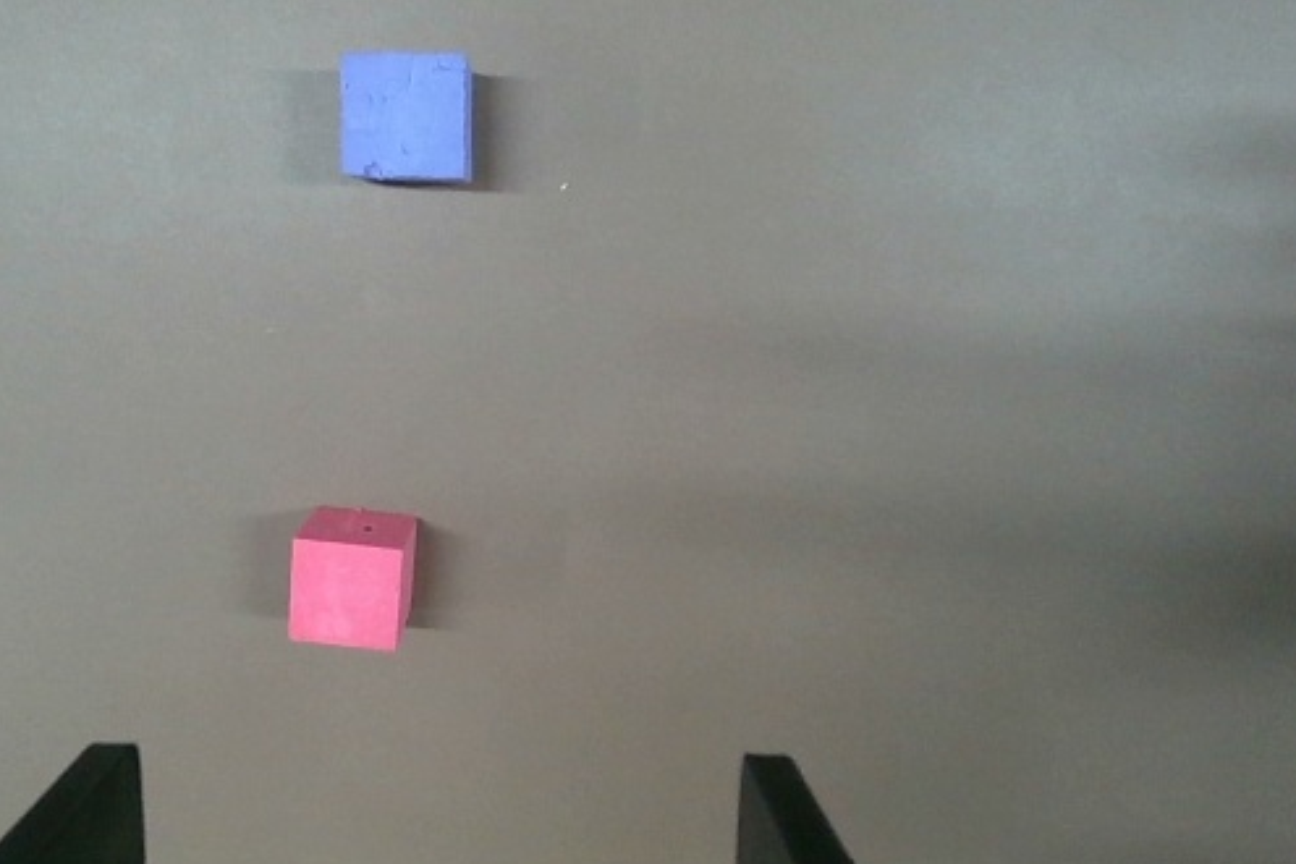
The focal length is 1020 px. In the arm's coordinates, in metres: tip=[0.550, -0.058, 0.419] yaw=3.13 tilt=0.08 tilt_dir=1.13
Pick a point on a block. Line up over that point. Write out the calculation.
Block: pixel (407, 103)
Where the gripper would land: (513, 415)
Gap right in the picture ≈ -0.048 m
Gap up in the picture ≈ 0.164 m
Picture right, in the arm's axes = (cos(yaw), sin(yaw)) = (cos(3.13), sin(3.13)) = (-1.000, 0.012)
Picture up, in the arm's axes = (-sin(yaw), cos(yaw)) = (-0.012, -1.000)
Move = gap right × picture right + gap up × picture up = -0.048 × (-1.000, 0.012) + 0.164 × (-0.012, -1.000) = (0.046, -0.165) m
Goal = tip + move = (0.550, -0.058) + (0.046, -0.165) = (0.596, -0.223) m
Distance to move = √(0.046² + (-0.165)²) = 0.171 m
Lined up already (within 0.02 m)? 0.171 ≥ 0.02, so no
